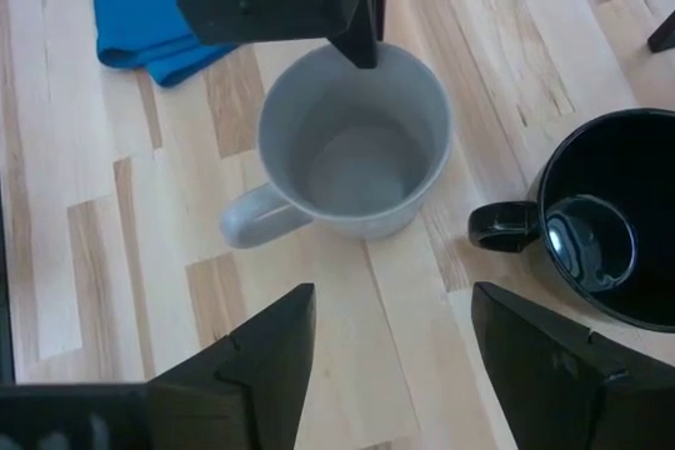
To pan the camera from the handle near [254, 219] toward the black mug near [635, 219], which way should it turn, left or right?
(A) right
(B) left

A

Scanning the gripper right-to-left across the camera view, does it line up with the black mug near [635, 219] before or after crossing where it is now?
(A) after
(B) before

B

